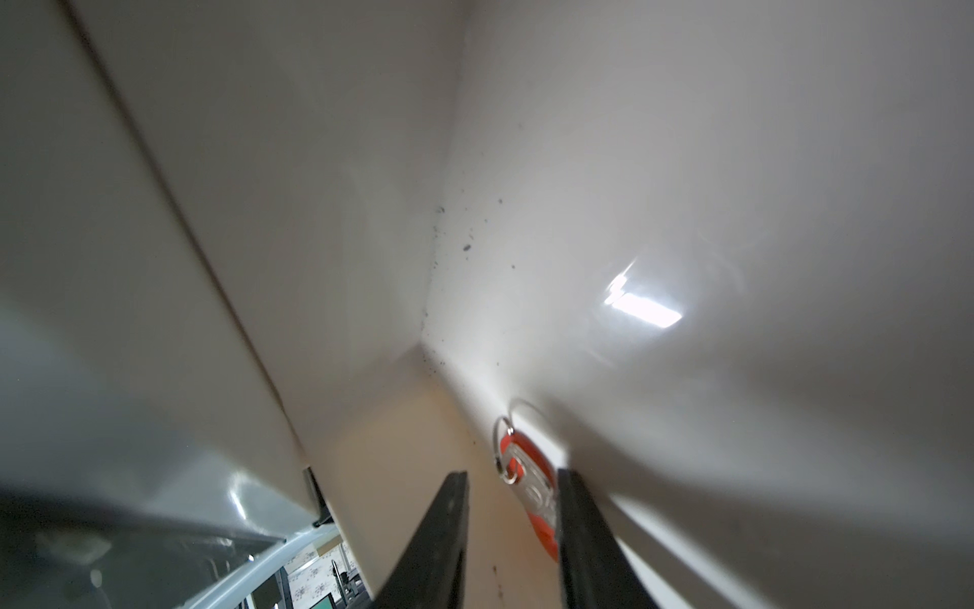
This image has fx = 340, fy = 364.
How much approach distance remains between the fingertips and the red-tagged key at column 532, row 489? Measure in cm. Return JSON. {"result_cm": 1.2}
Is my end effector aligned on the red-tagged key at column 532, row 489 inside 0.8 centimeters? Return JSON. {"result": false}
